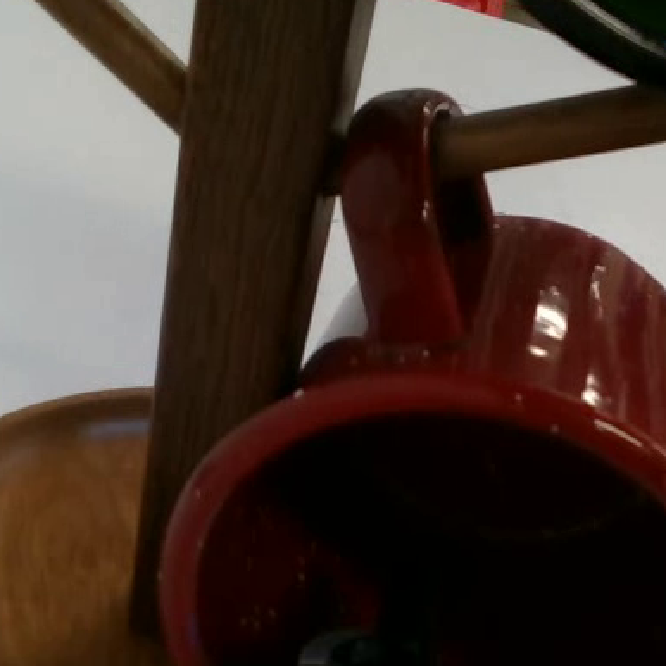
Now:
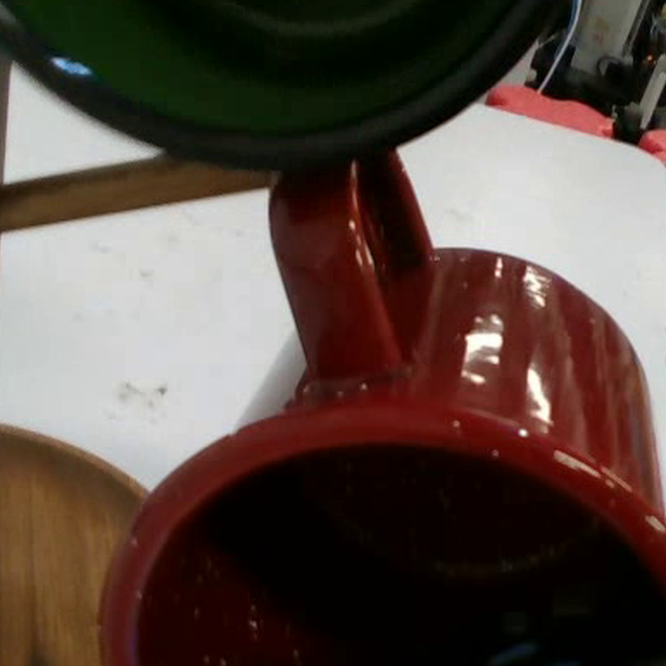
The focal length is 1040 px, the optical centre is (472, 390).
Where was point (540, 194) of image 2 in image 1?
out of view
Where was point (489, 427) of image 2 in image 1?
moved
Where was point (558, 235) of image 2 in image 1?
out of view
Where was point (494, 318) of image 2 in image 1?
moved
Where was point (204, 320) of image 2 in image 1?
hidden
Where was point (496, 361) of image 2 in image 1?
moved
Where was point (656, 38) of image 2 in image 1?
out of view
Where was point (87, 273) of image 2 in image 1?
hidden
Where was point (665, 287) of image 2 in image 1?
out of view
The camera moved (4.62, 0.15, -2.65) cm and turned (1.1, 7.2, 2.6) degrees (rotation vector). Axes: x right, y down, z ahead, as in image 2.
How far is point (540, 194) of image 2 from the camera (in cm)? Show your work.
Match in image 1: out of view, so can't triangulate
Estimated depth ≈ 66.9 cm
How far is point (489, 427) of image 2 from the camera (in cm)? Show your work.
Match in image 1: it moved, so can't triangulate
Estimated depth ≈ 12.5 cm
